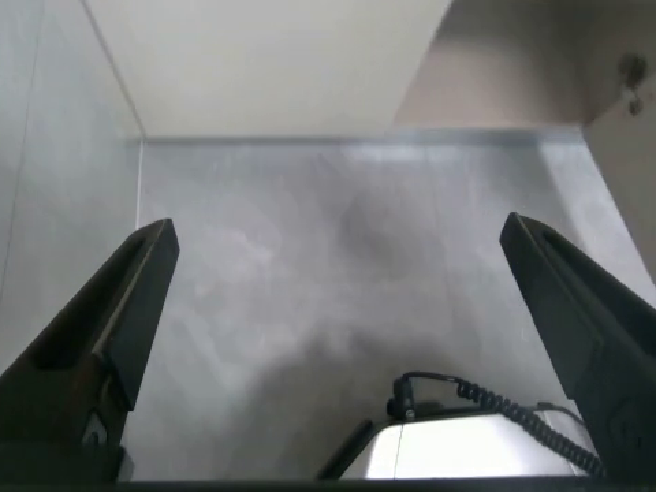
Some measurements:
more distant: point 45,49 or point 450,420 = Point 450,420
point 253,409 depth estimate = 64.9 cm
point 380,179 observed depth = 77.7 cm
point 524,390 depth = 70.7 cm
